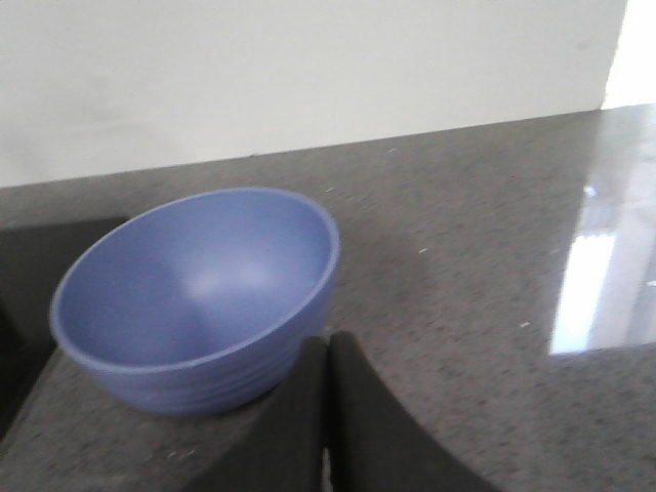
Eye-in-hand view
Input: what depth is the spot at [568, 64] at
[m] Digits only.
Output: 0.522
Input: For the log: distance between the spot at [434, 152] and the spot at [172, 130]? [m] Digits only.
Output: 0.276
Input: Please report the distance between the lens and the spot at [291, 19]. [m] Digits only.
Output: 0.482
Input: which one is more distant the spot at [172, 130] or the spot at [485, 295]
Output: spot at [172, 130]
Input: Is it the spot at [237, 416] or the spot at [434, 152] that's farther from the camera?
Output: spot at [434, 152]
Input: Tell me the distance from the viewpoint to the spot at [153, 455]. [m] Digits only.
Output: 0.260
